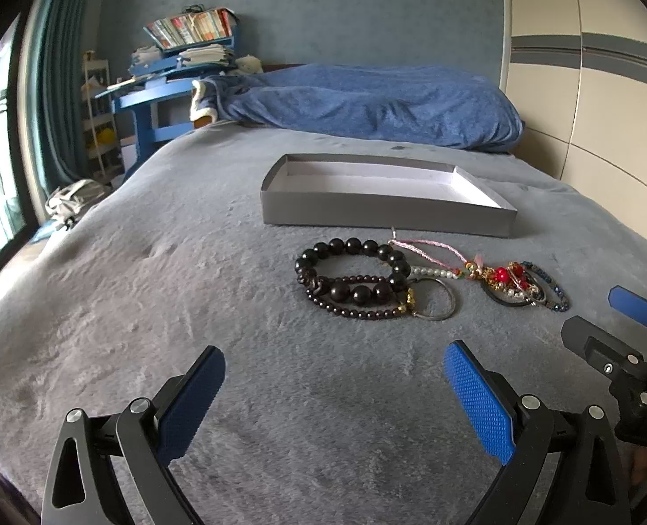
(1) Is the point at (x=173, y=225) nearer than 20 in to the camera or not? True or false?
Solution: True
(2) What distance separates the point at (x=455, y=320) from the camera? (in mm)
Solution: Around 166 mm
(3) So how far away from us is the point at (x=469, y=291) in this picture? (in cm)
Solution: Around 19.2 cm
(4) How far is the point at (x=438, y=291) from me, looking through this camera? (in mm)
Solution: Around 193 mm
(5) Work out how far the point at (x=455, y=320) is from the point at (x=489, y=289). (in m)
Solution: Around 0.057 m
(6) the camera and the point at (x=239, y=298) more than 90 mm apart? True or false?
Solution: True
